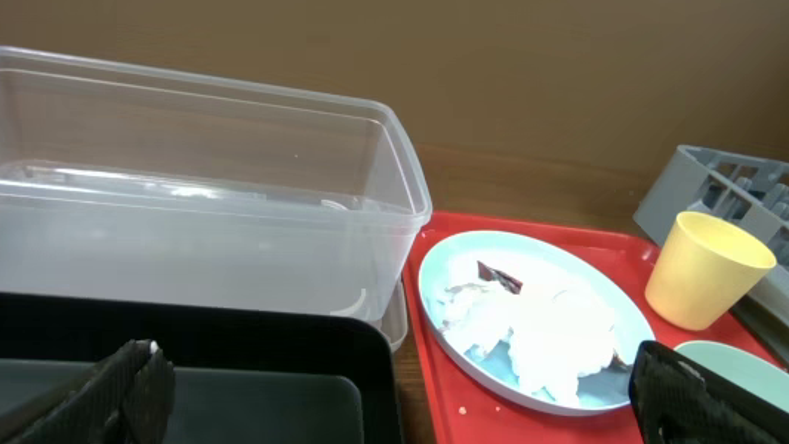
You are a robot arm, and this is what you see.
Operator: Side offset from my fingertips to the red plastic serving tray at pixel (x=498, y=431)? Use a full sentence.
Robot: The lateral offset of the red plastic serving tray from the gripper fingertips is 5.8 cm right.
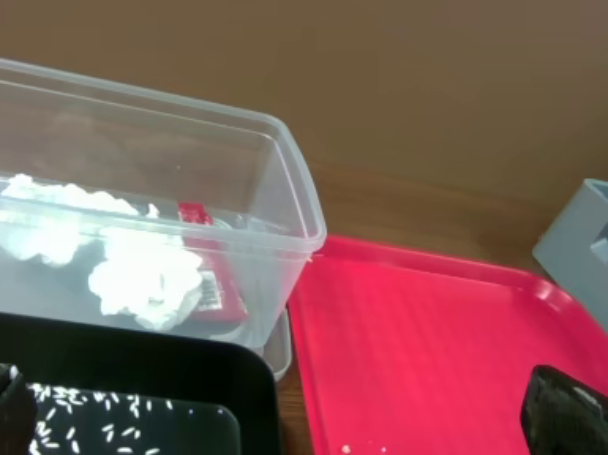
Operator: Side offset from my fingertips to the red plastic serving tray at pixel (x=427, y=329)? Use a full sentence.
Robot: The lateral offset of the red plastic serving tray from the gripper fingertips is 12.0 cm right.
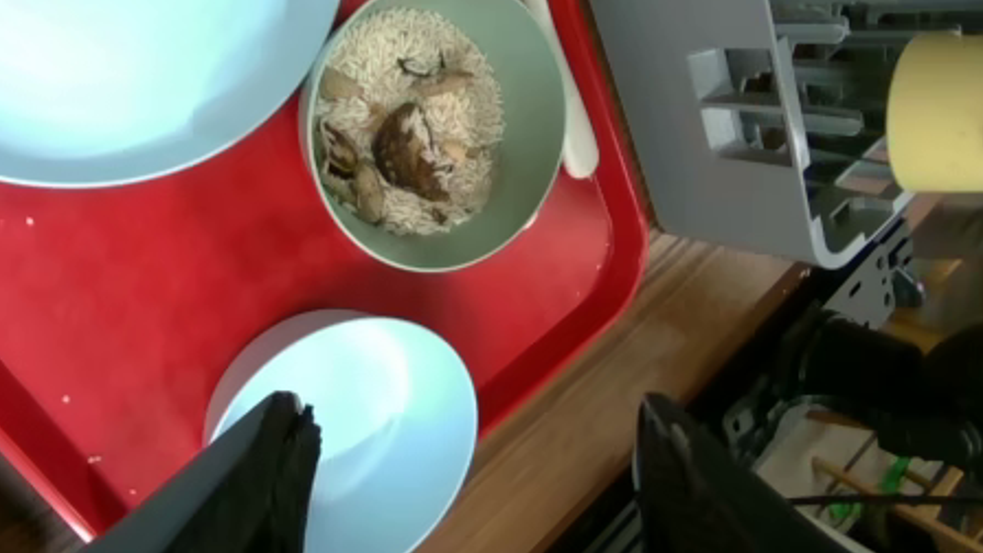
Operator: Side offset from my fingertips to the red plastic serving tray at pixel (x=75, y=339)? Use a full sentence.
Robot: The lateral offset of the red plastic serving tray from the gripper fingertips is 15.0 cm left.
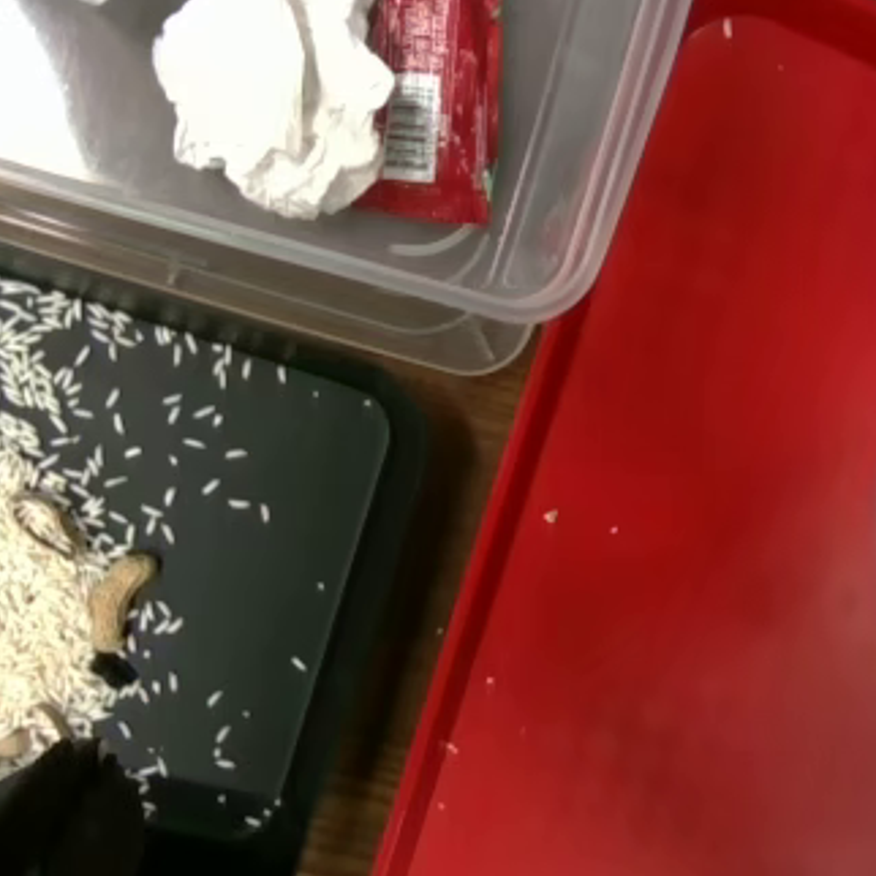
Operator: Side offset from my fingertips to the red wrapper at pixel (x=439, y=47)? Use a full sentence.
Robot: The lateral offset of the red wrapper at pixel (x=439, y=47) from the gripper fingertips is 3.7 cm left.
